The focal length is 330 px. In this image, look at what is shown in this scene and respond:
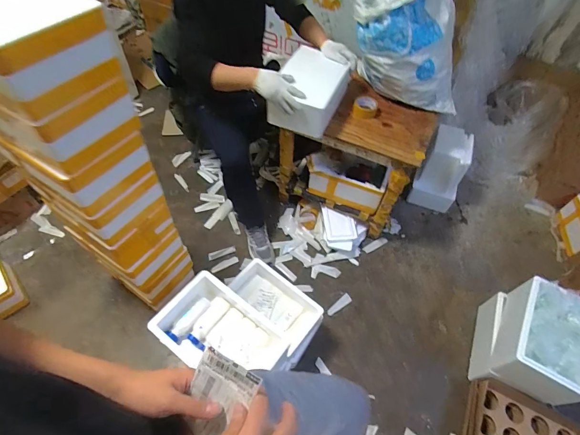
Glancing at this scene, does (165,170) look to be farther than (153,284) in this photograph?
Yes

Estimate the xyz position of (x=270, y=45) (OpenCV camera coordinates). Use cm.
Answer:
(-10.5, -91.3, 175.6)

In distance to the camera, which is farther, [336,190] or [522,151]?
[522,151]

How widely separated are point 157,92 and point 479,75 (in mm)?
1832

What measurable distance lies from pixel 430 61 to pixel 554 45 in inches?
45.93

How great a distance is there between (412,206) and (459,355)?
729mm

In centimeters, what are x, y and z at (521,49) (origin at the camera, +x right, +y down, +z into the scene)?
(127.9, -92.9, 183.3)

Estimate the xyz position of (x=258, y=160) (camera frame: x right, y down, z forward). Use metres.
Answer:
(-0.182, -0.329, 1.931)

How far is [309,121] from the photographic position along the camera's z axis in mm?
1181

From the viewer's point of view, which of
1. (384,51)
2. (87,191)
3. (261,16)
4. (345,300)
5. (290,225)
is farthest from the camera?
(290,225)

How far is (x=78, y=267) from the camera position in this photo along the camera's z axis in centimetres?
149.7

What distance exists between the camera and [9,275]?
1.458 m

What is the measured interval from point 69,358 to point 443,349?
4.502 feet

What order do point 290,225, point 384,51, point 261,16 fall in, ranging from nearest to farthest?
point 384,51 < point 261,16 < point 290,225

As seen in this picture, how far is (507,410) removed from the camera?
3.990ft

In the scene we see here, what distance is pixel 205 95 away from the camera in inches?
55.87

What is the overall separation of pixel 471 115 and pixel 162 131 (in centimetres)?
169.4

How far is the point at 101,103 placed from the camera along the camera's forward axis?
26.83 inches

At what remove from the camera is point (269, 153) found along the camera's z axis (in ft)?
6.033

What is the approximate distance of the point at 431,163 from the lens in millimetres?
1578

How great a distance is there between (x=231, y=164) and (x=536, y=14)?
5.821 ft

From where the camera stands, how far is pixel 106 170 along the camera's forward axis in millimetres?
781
